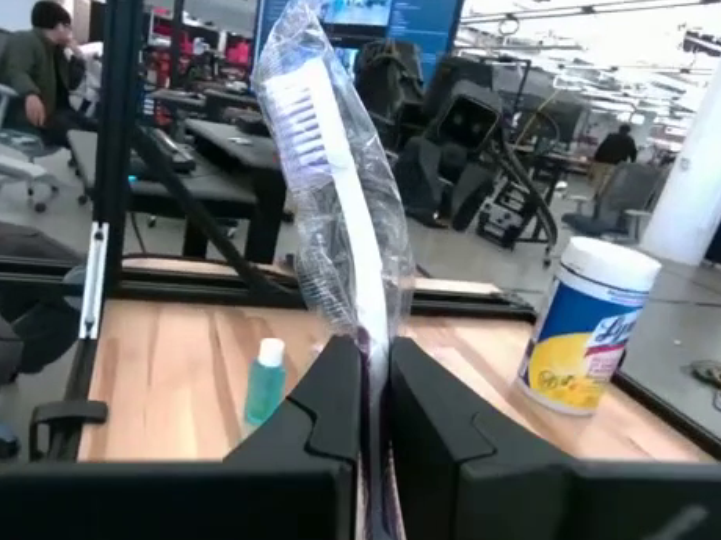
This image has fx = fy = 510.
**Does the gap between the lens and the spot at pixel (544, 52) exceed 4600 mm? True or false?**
true

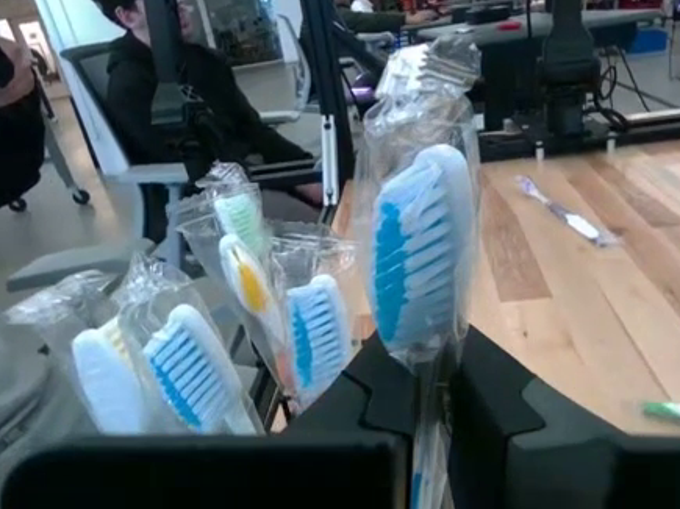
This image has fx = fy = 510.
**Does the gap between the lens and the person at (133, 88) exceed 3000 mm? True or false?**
false

